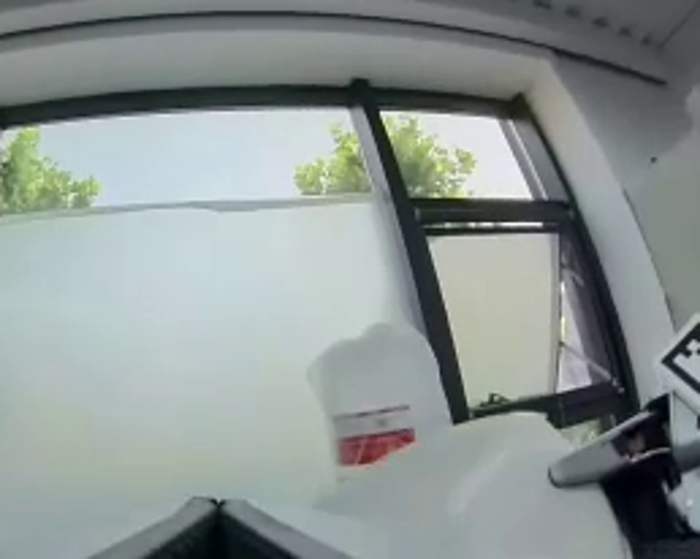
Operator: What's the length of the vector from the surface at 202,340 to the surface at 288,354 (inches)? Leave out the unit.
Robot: 11.9
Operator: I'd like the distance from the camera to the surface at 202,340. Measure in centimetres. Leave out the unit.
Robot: 130.4
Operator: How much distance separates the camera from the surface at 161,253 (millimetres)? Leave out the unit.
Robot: 1371
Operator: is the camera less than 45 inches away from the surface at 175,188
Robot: no
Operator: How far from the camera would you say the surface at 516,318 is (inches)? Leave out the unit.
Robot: 70.2
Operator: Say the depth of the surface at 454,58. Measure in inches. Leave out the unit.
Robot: 76.5
